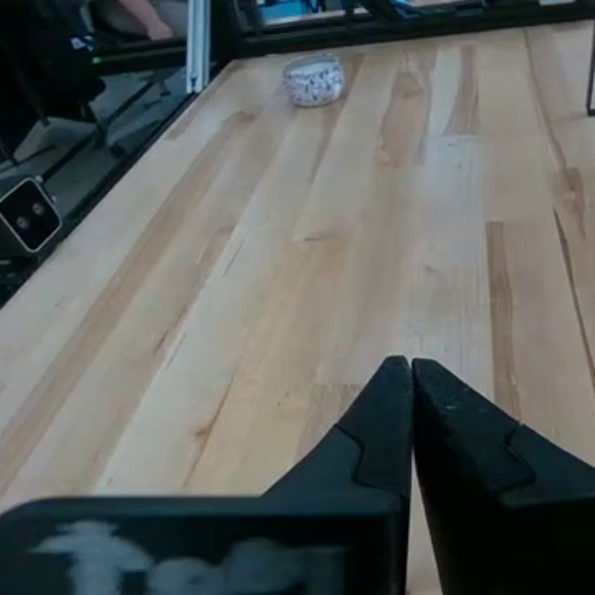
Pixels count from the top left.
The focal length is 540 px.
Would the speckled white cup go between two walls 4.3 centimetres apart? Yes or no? no
